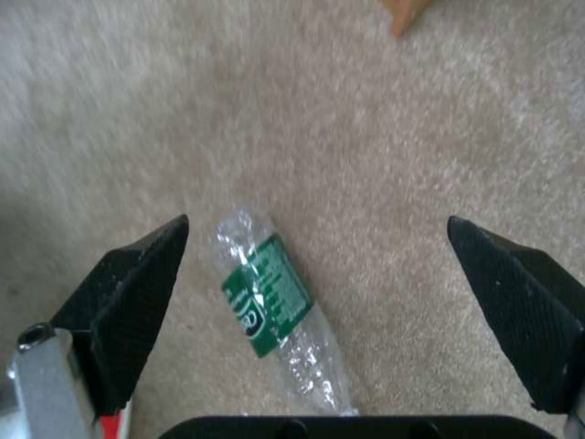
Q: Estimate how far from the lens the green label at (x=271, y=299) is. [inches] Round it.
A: Estimated at 12in.
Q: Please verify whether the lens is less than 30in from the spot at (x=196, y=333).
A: Yes.
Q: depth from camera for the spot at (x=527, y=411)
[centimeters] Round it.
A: It's about 29cm away.
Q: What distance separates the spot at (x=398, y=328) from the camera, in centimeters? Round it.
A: 31cm, roughly.
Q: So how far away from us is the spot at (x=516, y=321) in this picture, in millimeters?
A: 87mm.
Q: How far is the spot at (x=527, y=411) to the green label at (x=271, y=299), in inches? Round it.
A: 11in or so.
